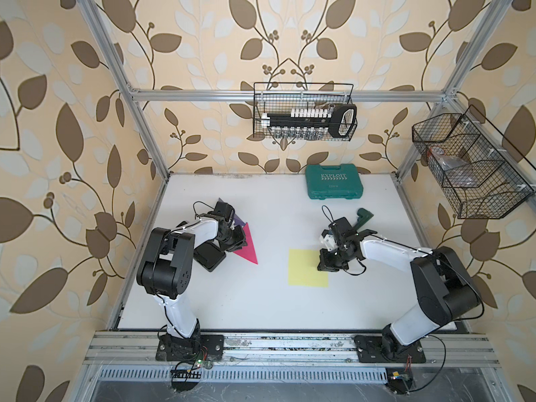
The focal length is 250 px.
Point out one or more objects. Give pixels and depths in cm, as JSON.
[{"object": "black socket holder tool", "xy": [337, 120], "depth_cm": 85.5}, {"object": "aluminium front rail", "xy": [310, 349], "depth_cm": 75.9}, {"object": "green tool case", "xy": [333, 180], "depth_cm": 113.8}, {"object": "plastic bag in basket", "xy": [457, 172], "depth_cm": 71.1}]
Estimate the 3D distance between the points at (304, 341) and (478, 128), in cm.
86.2
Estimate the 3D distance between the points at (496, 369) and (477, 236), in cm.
38.5
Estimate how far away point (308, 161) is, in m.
1.218
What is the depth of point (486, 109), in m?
0.783
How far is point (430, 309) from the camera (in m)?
0.475
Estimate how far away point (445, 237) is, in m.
0.958
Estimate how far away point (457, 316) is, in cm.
44.9
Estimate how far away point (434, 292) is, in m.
0.454
